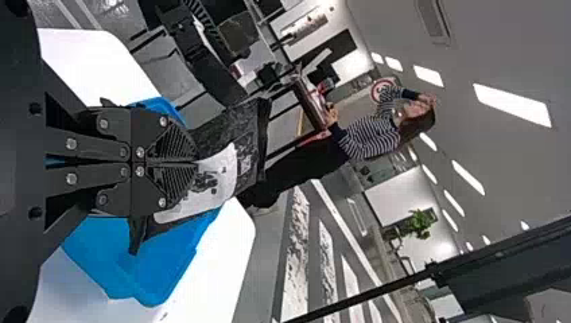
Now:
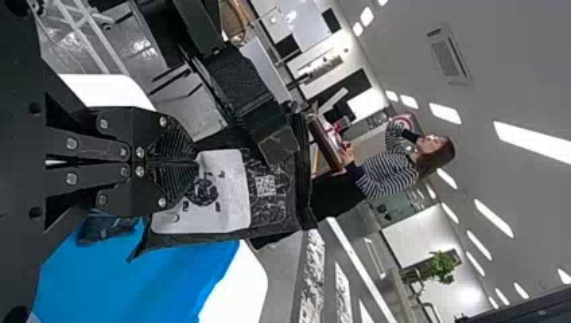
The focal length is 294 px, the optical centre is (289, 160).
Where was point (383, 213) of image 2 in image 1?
[366, 175]
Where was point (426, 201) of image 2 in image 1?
[407, 163]
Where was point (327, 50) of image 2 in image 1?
[312, 9]
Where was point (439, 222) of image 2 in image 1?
[419, 183]
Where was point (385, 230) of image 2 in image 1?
[368, 192]
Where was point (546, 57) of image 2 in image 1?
[526, 17]
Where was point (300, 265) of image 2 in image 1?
[286, 224]
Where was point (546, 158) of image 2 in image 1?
[519, 119]
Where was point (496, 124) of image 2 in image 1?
[476, 86]
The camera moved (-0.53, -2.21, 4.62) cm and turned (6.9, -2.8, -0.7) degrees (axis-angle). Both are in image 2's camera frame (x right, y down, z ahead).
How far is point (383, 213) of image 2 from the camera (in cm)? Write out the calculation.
Same point in image 1: (366, 175)
Lens distortion: small
Without the rotation = (366, 175) rotated by (-6.9, 2.8, 0.7) degrees = (382, 212)
Parallax in x = 382 - 383 = -1 px, too small to triangulate
Estimated depth ~ 723.2 cm
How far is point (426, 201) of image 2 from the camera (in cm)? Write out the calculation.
Same point in image 1: (407, 163)
Lens distortion: small
Without the rotation = (407, 163) rotated by (-6.9, 2.8, 0.7) degrees = (425, 201)
Parallax in x = 425 - 426 = -1 px, too small to triangulate
Estimated depth ~ 697.4 cm
